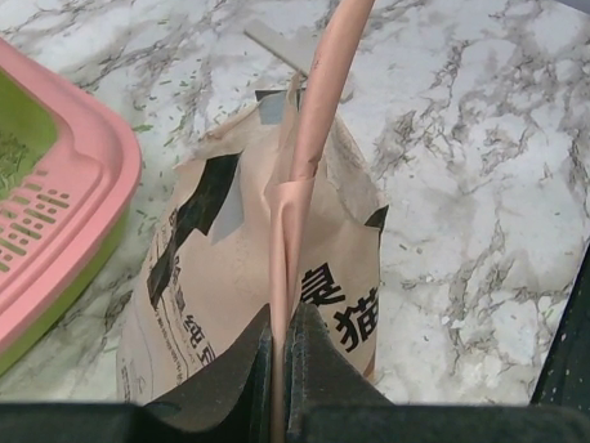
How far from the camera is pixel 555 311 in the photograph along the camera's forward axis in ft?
1.35

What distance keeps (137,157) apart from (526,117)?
0.40 m

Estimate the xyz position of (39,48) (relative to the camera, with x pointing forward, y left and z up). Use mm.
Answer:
(543, 267, 180)

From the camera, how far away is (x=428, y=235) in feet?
1.46

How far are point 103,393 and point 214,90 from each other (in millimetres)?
311

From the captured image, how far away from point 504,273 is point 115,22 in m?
0.48

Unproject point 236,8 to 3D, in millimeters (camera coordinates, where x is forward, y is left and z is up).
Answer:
(600, 67, 246)

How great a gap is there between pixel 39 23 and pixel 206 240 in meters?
0.49

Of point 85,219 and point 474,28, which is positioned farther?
point 474,28

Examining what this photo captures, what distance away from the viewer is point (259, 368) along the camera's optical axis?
3.70 inches

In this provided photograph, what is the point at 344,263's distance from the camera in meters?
0.20

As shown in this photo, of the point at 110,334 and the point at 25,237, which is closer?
the point at 25,237

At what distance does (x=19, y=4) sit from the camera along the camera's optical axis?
579mm

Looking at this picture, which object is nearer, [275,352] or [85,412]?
[85,412]

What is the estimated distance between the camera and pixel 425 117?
524 mm

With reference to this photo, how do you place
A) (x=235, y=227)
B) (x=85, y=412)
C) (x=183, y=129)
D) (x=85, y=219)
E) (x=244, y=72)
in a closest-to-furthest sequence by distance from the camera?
(x=85, y=412) → (x=235, y=227) → (x=85, y=219) → (x=183, y=129) → (x=244, y=72)

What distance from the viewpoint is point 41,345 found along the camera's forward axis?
1.219 ft

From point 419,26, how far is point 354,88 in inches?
5.51

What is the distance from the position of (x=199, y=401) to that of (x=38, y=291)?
26.8cm

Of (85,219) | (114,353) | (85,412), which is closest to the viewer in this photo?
(85,412)

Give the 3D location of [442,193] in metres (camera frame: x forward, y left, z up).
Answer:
(0.472, -0.139, 0.026)

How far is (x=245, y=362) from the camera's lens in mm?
96

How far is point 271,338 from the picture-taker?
0.11m
